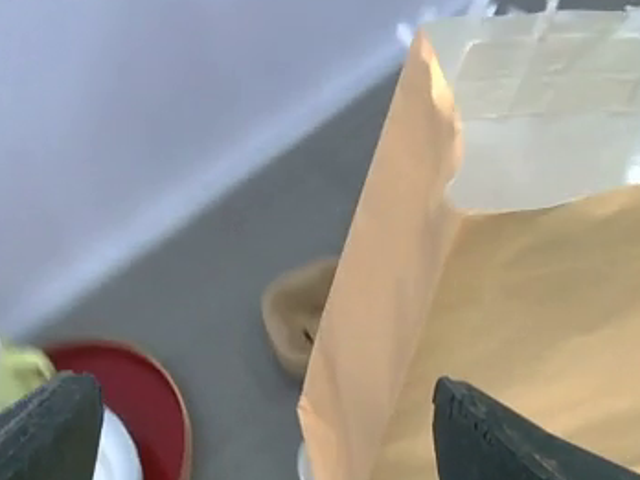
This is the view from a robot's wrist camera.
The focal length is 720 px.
Which one is less deep in the scene, the spot at pixel (142, 127) or the spot at pixel (633, 138)? spot at pixel (633, 138)
Guess how far the spot at pixel (30, 190) is from the lens. Answer in metres. Digits only. 0.790
The spot at pixel (532, 361): less than 0.17 m from camera? Answer yes or no. No
Say which is nearer to the lens: the spot at pixel (85, 83) or the spot at pixel (256, 54). spot at pixel (85, 83)
I need to know if the spot at pixel (70, 166) is closer than 0.4 m to the camera. Answer yes or no. No
Distance from the spot at pixel (70, 166) to the spot at pixel (142, 127) (metres)? Digits only. 0.093
